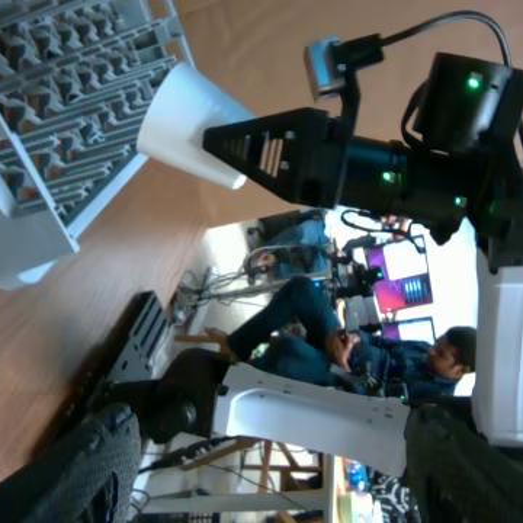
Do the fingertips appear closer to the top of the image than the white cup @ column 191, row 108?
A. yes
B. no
B.
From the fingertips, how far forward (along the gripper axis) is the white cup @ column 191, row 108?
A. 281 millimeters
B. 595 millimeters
A.
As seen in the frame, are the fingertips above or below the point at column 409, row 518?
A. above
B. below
A.
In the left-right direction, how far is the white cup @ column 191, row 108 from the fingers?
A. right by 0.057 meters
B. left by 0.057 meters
B.
